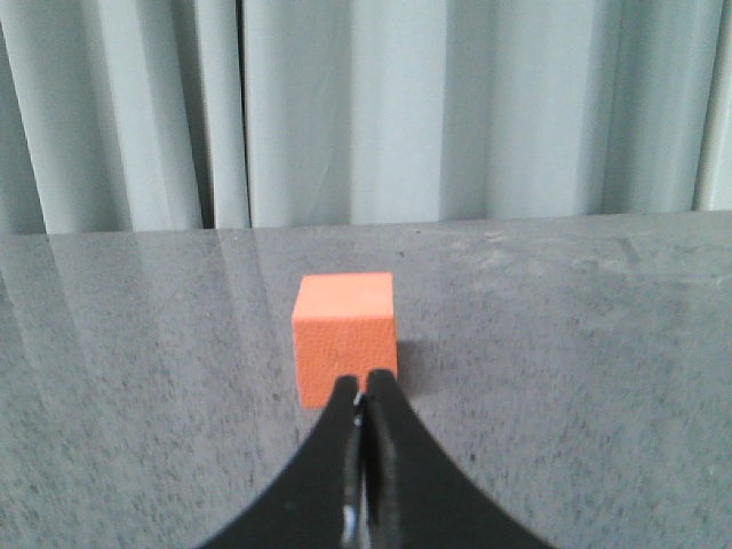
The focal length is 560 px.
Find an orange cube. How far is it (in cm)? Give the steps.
Pixel: (344, 323)
Edges: (294, 342), (395, 335)
Size in the image = sqrt((395 - 294)**2 + (342 - 335)**2) = 101 px
True size ~ 5.8 cm
Distance = focal length * true size / size in the image = 560 * 5.8 / 101 = 32.2 cm
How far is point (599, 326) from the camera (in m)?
0.42
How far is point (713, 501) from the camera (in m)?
0.26
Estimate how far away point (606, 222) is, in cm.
64.8
